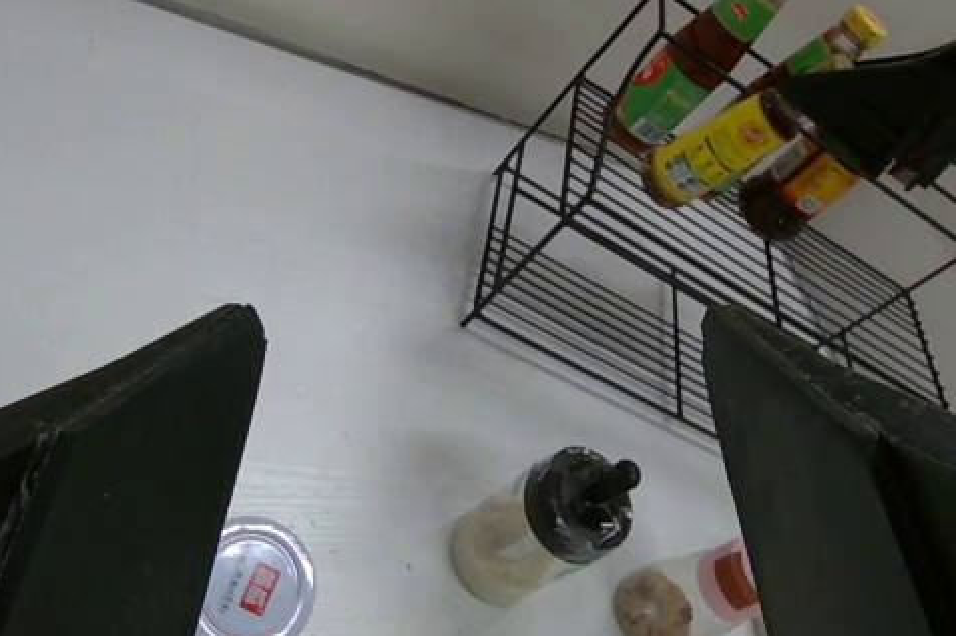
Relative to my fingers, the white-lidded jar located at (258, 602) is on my left.
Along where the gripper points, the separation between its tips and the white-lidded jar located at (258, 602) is 6 mm.
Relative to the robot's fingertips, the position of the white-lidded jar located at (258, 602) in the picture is lower.
